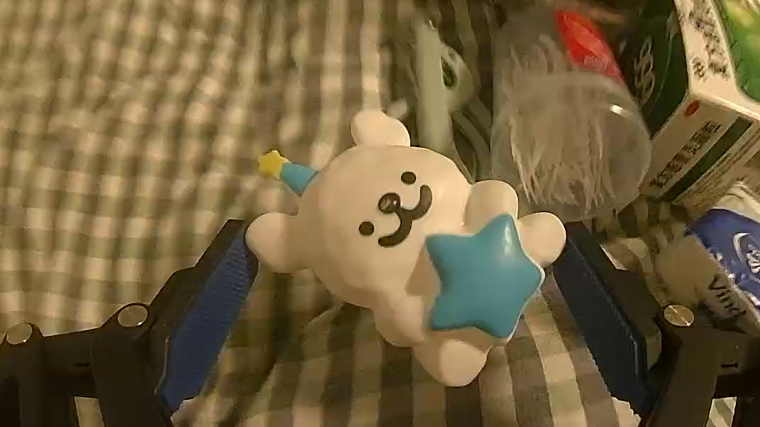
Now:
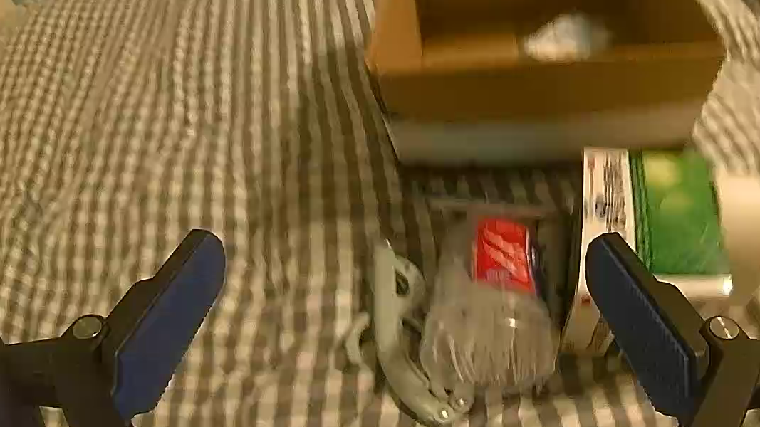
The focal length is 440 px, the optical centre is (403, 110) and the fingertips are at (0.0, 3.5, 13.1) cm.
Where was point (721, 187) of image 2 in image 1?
out of view
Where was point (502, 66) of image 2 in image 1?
out of view
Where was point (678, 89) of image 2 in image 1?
out of view
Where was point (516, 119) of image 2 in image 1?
out of view
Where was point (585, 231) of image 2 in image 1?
[687, 35]
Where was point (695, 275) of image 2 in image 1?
out of view
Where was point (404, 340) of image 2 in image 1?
[452, 138]
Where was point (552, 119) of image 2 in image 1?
out of view
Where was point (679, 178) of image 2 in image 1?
[754, 24]
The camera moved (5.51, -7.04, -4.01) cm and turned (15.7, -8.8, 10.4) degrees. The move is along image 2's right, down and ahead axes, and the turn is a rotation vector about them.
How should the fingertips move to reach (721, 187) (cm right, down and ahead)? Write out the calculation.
Same point in image 1: out of view, so can't triangulate
Depth by eye ≈ 18.5 cm
Right of the camera ≈ 16.8 cm
Down from the camera ≈ 4.1 cm
Offset = (right, down, depth) − fingertips = (16.8, 4.1, 18.5) − (0.0, 3.5, 13.1) = (16.8, 0.6, 5.4) cm
If I closed now, would that point be between the fingertips? no
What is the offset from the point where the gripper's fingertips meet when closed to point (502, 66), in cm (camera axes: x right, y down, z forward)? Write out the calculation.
Same point in image 1: out of view, so can't triangulate
Depth by eye ≈ 21.4 cm
Right of the camera = (x − centre x) × depth ÷ focal length = (502 − 403) × 21.4 ÷ 440 = 4.8 cm
Down from the camera = (y − centre y) × depth ÷ focal length = (66 − 110) × 21.4 ÷ 440 = -2.1 cm
Offset = (right, down, depth) − fingertips = (4.8, -2.1, 21.4) − (0.0, 3.5, 13.1) = (4.8, -5.6, 8.3) cm
If I closed now, would that point be between the fingertips? no
